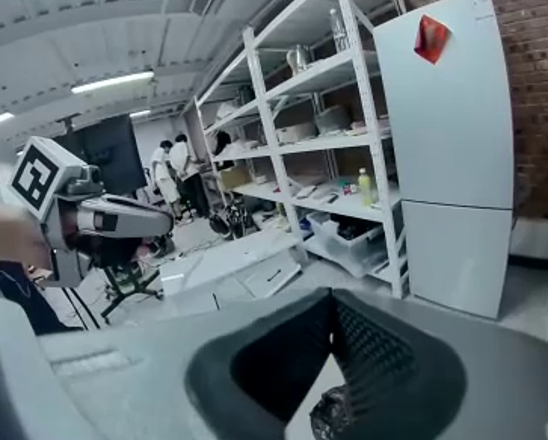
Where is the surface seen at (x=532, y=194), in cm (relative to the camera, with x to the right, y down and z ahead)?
(149.8, -7.7, 80.7)

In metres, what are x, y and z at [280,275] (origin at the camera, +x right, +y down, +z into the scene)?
(0.040, 0.440, 1.819)

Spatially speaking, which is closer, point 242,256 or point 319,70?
point 319,70

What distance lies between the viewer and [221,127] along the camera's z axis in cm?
289.8

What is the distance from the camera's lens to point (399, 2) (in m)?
0.887

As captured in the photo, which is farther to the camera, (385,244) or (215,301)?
(215,301)

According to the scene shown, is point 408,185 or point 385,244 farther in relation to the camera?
point 385,244

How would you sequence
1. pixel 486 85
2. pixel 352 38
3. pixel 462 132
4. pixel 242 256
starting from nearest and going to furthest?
pixel 486 85
pixel 462 132
pixel 352 38
pixel 242 256

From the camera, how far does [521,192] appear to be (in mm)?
863

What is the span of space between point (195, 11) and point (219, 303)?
2.796 metres

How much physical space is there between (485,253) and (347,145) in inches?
34.20

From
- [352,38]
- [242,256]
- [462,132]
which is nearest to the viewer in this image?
[462,132]

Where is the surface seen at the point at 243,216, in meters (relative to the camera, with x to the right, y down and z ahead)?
(-0.361, -0.033, 2.776)

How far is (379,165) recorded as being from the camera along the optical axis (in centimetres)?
98.8

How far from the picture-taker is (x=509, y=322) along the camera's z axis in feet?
2.545

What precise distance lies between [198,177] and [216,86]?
2371 mm

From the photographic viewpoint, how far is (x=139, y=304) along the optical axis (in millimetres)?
2179

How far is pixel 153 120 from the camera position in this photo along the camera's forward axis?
5426 millimetres

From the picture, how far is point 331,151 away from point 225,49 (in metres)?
2.568

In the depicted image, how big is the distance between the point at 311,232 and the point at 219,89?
204.1cm

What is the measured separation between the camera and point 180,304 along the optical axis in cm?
153.3

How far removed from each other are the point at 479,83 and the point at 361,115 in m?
1.222

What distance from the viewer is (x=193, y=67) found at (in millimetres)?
3855
